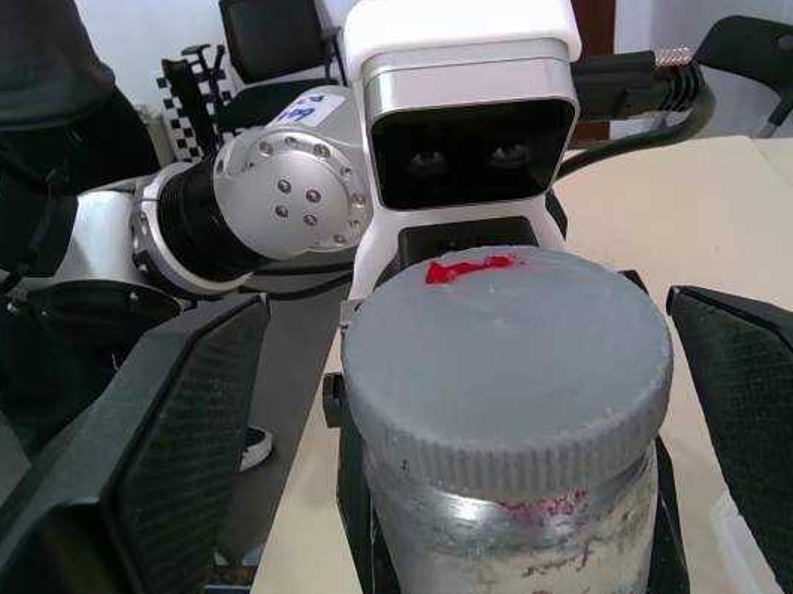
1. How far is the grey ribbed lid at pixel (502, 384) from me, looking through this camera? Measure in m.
I'd estimate 0.07 m.
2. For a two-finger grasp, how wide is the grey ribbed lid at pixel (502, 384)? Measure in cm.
About 4 cm.
